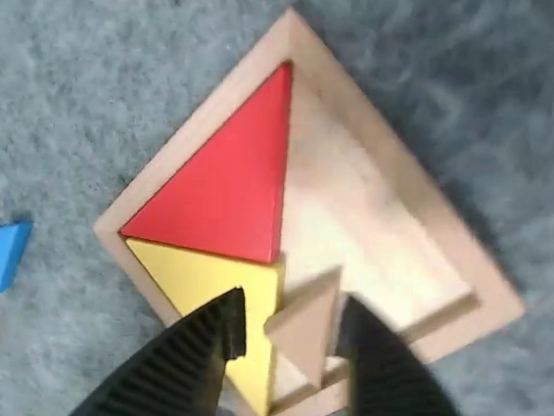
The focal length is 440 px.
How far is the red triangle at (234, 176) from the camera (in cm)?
16.9
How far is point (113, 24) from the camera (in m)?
0.183
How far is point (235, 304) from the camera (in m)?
0.118
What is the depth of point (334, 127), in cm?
15.3
